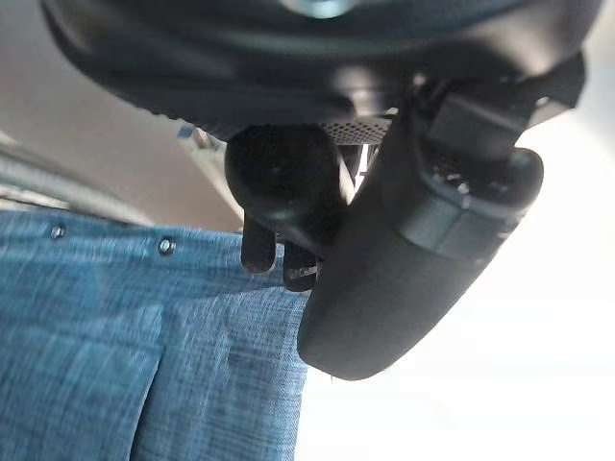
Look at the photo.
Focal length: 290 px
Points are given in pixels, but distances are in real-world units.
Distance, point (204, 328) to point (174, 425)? 6.0 cm.
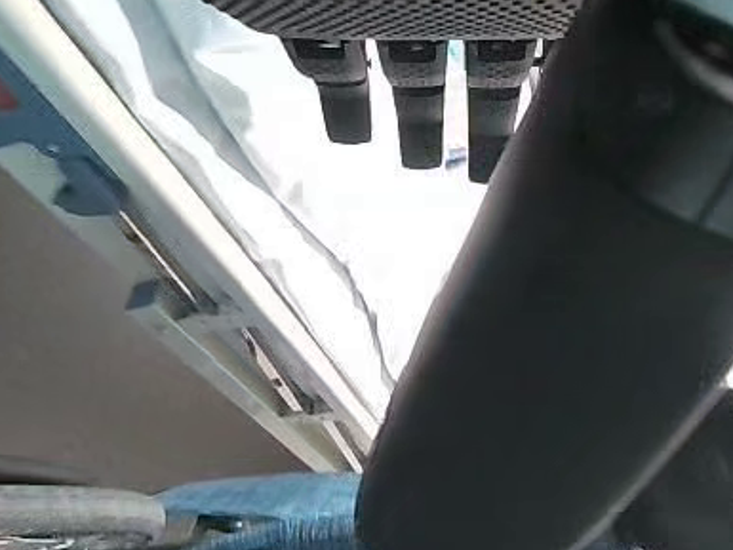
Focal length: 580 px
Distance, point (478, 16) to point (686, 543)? 7.3 cm.
